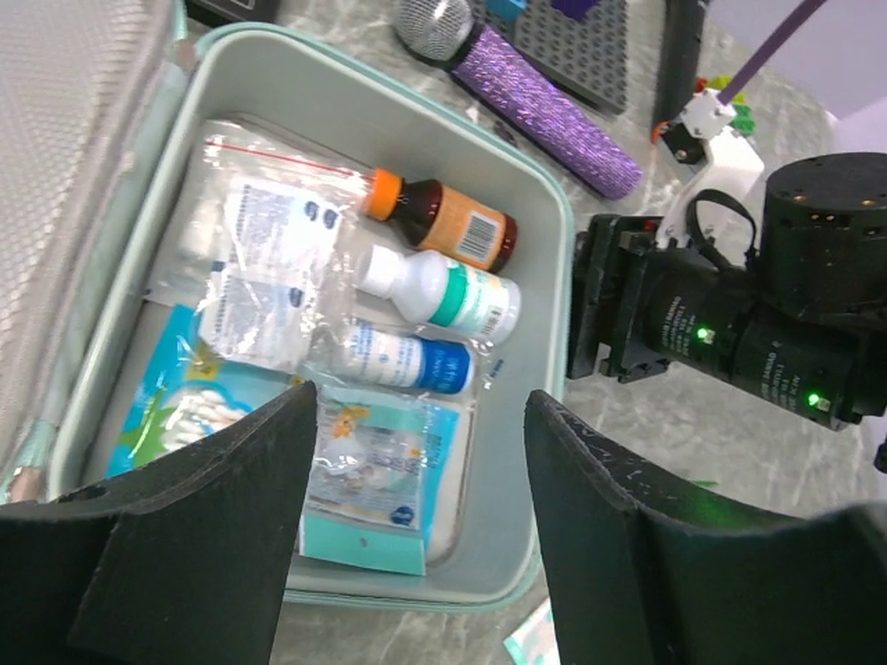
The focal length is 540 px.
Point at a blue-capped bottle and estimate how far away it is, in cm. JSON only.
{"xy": [377, 356], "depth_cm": 30.4}
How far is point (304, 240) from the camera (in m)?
0.293
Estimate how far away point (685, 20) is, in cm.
56.7
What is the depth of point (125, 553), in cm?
6.1
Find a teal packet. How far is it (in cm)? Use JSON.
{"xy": [383, 444], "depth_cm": 29.7}
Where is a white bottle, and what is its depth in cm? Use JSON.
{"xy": [435, 290], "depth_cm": 31.7}
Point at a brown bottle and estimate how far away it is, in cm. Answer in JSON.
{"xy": [435, 218], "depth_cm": 32.9}
